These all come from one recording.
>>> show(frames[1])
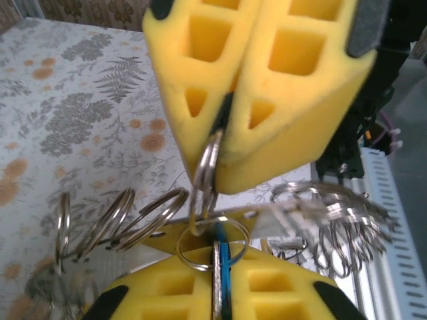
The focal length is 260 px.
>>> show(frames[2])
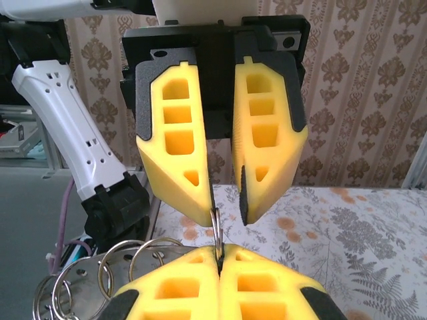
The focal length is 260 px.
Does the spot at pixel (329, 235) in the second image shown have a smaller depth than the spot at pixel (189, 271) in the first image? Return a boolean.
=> false
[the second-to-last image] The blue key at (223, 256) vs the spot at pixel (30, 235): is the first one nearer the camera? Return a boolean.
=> true
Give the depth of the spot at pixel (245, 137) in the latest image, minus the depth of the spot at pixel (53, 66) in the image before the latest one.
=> -441 millimeters
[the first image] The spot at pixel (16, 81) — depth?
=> 503 millimeters
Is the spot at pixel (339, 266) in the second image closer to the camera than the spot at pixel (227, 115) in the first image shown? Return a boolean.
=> false
